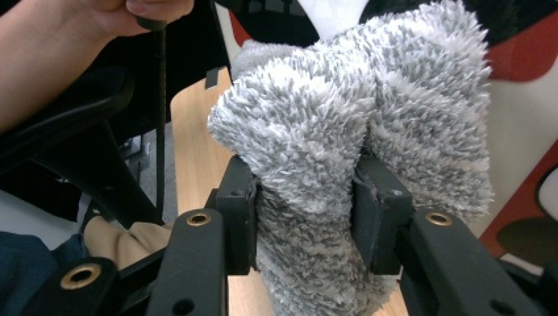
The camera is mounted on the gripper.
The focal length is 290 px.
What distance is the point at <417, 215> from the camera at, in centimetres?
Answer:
7.1 centimetres
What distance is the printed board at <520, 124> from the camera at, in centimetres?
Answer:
9.8 centimetres
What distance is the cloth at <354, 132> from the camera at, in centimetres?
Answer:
8.2 centimetres
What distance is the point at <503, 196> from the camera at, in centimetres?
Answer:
11.0 centimetres
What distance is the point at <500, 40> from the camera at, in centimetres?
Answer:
9.0 centimetres
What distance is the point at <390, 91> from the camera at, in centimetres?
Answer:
8.5 centimetres
